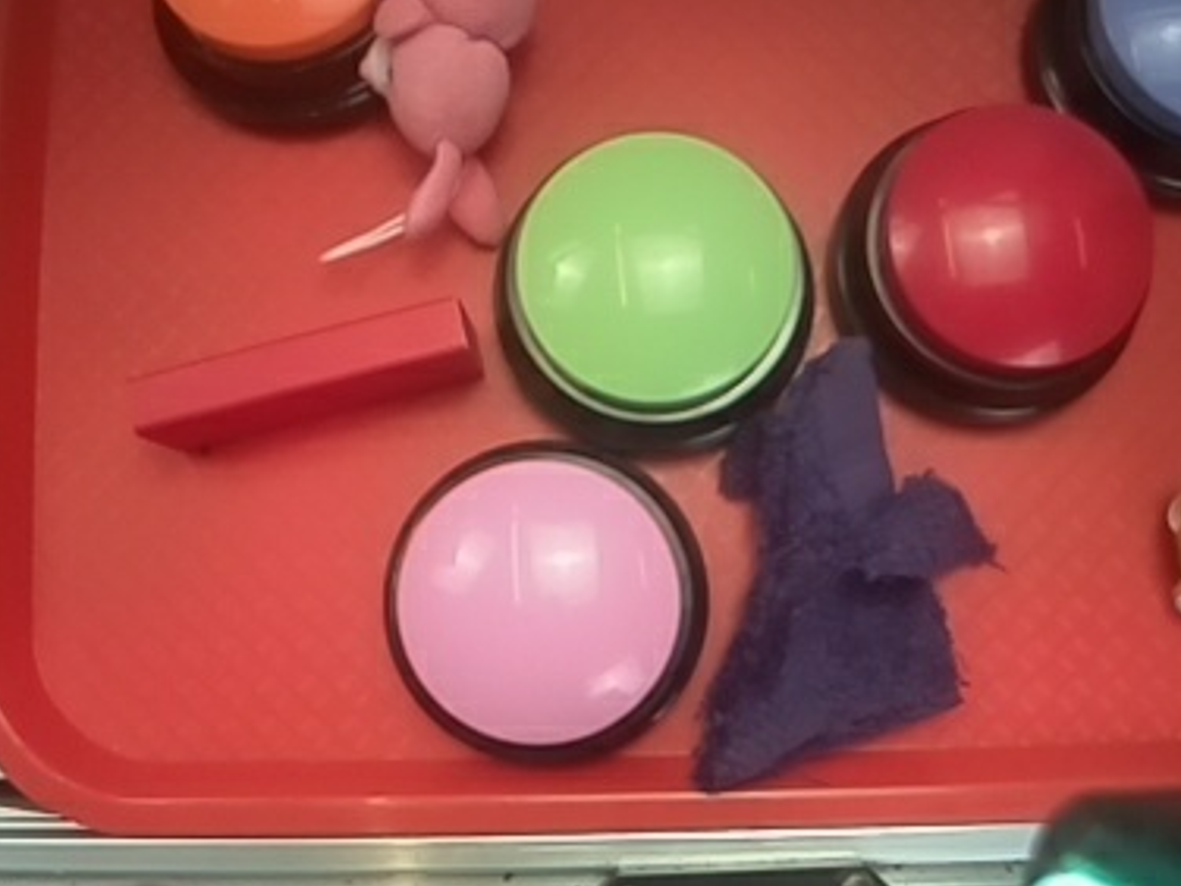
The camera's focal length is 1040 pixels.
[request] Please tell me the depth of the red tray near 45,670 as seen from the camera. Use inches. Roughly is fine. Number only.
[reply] 11
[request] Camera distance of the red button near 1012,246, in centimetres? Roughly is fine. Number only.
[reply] 26
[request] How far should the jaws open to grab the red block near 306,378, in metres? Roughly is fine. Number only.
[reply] 0.02
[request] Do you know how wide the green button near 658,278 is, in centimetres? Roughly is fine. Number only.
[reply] 8
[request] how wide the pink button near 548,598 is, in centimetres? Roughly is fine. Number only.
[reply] 8
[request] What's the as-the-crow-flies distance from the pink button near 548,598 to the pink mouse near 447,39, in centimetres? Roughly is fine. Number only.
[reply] 15
